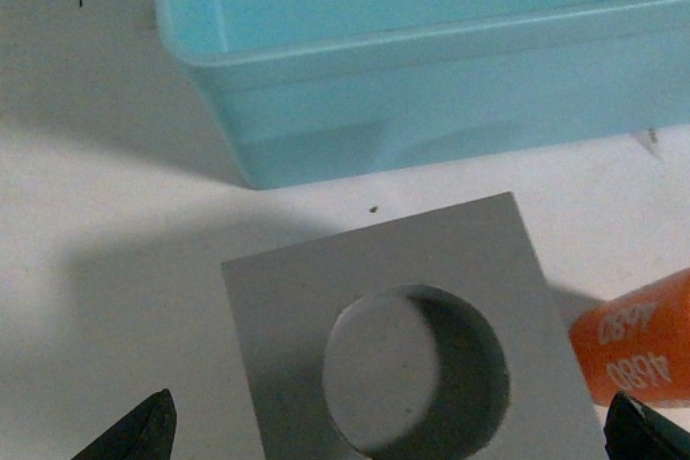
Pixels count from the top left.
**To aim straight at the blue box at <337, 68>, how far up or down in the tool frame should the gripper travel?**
0.047 meters up

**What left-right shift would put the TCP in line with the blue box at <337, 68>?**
0.007 meters to the left

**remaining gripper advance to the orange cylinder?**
0.051 meters

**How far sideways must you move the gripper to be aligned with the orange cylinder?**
0.094 meters to the right

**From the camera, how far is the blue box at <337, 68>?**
0.152 meters

